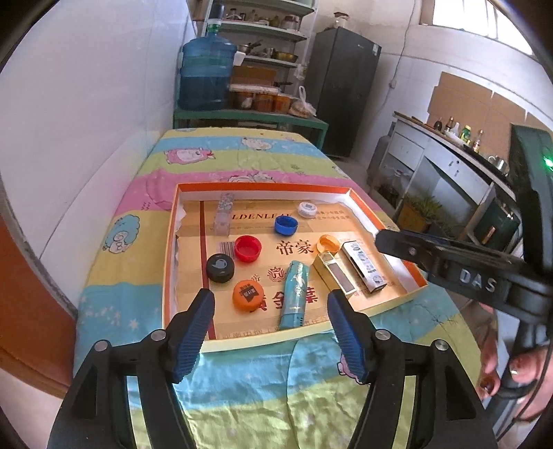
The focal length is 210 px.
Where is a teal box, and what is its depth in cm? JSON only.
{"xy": [294, 294], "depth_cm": 20.4}
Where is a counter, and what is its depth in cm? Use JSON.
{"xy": [449, 162], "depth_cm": 85.4}
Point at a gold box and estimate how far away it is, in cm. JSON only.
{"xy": [333, 273], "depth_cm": 22.6}
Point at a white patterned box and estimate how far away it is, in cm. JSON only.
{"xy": [364, 266], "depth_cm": 25.2}
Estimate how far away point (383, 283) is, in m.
0.24
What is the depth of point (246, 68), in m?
0.86
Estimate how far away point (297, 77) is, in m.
1.64
